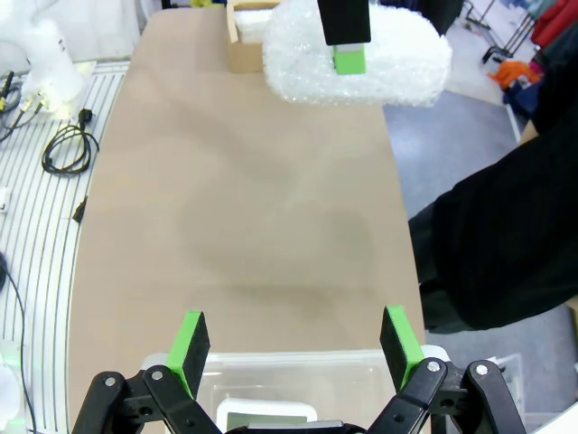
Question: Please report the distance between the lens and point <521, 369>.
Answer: 137.2 centimetres

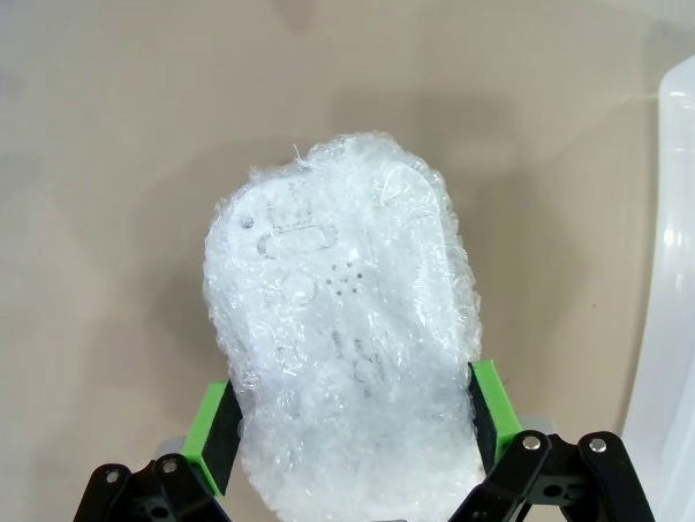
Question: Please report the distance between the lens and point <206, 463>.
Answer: 9.7 centimetres

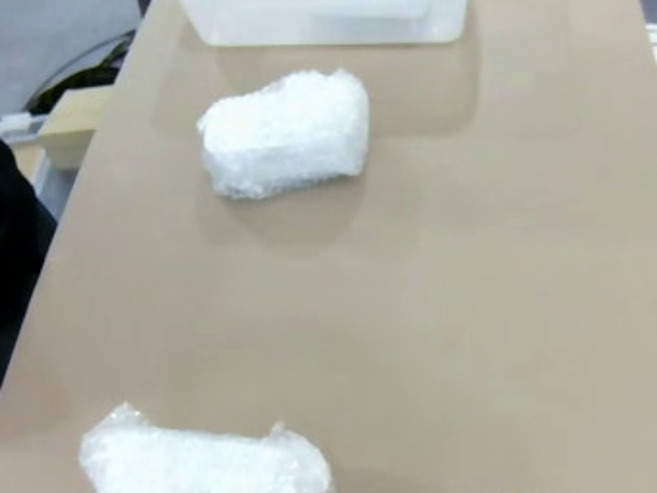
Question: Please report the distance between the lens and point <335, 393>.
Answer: 53.0 centimetres

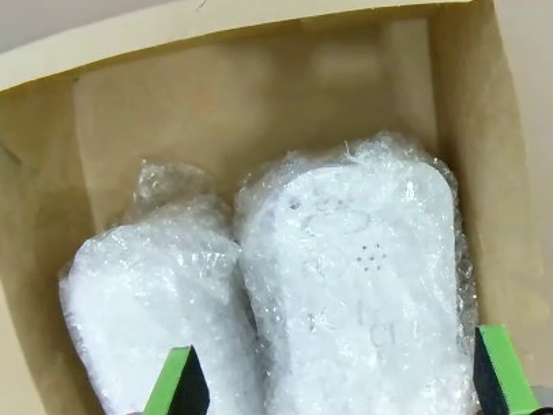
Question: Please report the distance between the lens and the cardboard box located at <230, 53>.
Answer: 22.5 centimetres

